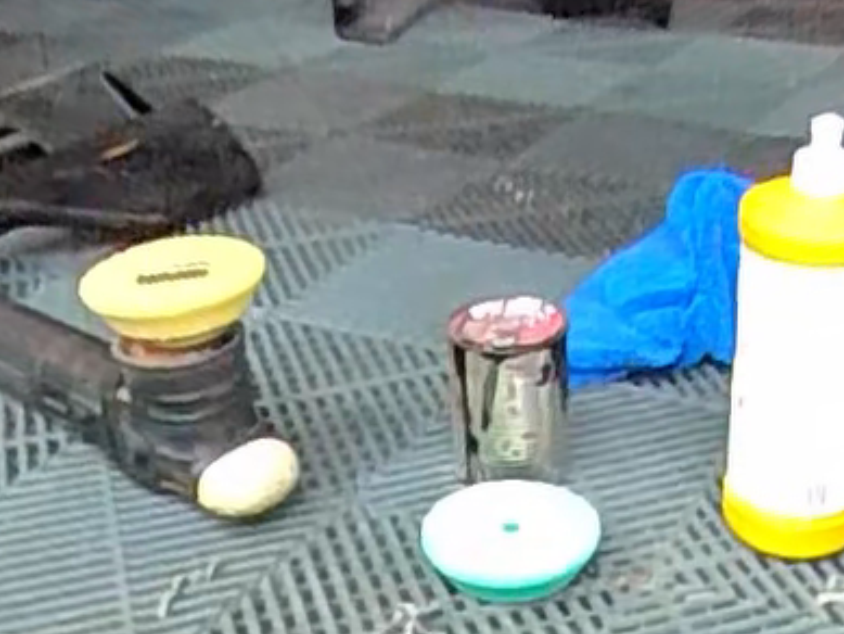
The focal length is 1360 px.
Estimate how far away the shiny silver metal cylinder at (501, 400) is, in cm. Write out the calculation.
Edge pixels: (504, 295), (511, 480)
True size ≈ 11.6 cm
Size in pixels = sqrt((511 - 504)^2 + (480 - 295)^2) = 185 px
Depth = focal length * true size / size in pixels = 1360 * 11.6 / 185 = 85.3 cm
